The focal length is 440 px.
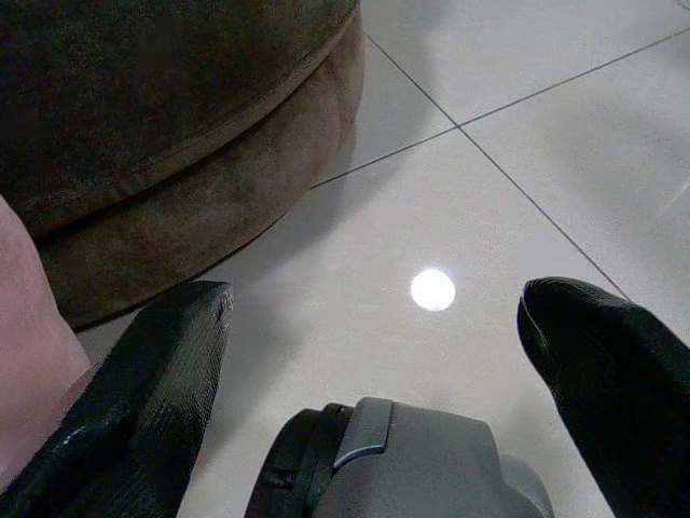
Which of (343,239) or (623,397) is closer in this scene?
(623,397)

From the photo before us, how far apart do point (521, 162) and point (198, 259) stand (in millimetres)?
404

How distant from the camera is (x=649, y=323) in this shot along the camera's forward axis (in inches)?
2.73

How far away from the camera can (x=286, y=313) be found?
45.8cm

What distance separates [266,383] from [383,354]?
11.6cm

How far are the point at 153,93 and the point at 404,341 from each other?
0.303 meters

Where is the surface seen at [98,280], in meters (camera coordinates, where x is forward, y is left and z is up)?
(0.385, 0.213, -0.019)

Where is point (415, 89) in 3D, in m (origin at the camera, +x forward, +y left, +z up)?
(0.634, -0.110, 0.247)

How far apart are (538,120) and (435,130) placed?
14.0 centimetres

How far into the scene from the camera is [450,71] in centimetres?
65.0

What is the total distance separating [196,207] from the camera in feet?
1.239

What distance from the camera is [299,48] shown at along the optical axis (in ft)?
1.117

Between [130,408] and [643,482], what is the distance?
77 millimetres

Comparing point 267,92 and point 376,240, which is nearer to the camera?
point 267,92

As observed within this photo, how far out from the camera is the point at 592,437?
79mm

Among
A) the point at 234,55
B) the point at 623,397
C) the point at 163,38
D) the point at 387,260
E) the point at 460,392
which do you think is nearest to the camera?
the point at 623,397

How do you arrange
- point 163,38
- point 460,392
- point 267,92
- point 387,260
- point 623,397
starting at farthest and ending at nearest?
point 387,260 → point 460,392 → point 267,92 → point 163,38 → point 623,397

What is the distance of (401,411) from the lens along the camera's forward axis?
0.480 feet

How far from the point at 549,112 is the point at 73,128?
56.7 centimetres

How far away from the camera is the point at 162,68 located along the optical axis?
0.859 feet

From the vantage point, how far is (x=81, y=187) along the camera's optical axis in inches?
11.33

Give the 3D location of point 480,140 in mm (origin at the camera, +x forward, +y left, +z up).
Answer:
(570, -184, 154)
